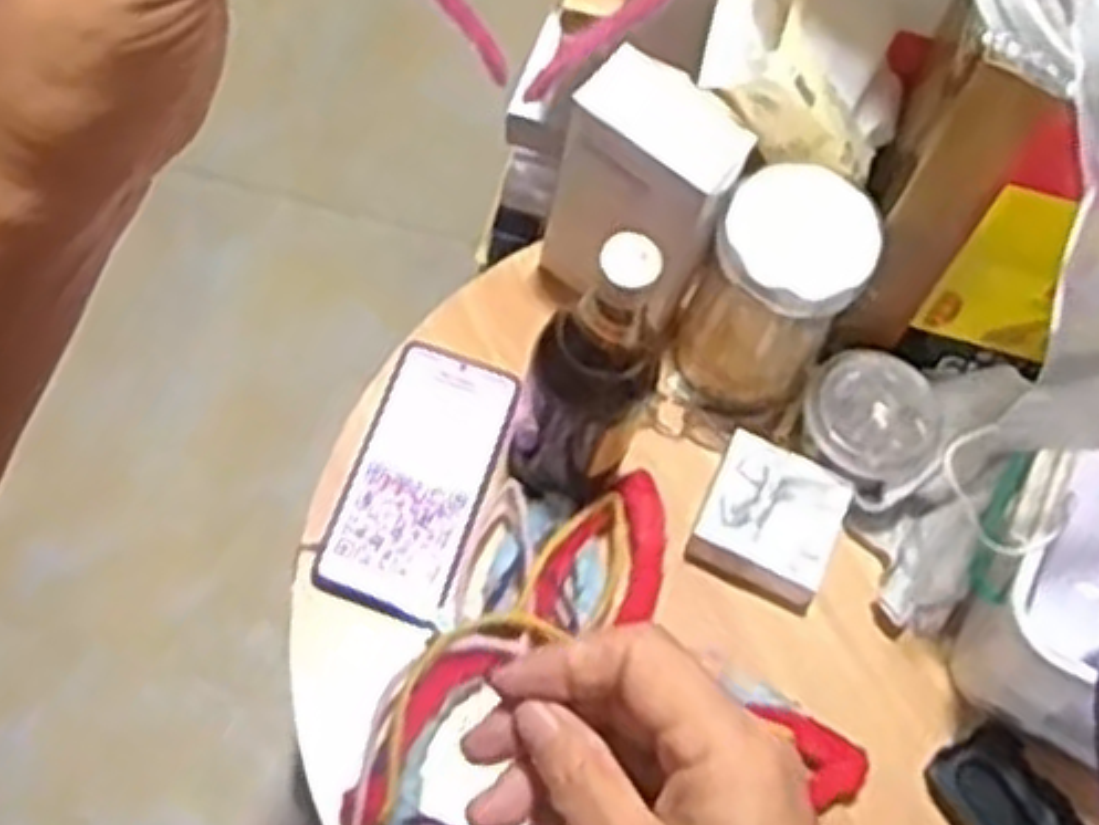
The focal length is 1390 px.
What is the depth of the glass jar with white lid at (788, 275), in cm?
81.3
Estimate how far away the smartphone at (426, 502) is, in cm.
82.4
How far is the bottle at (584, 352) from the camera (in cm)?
73.2
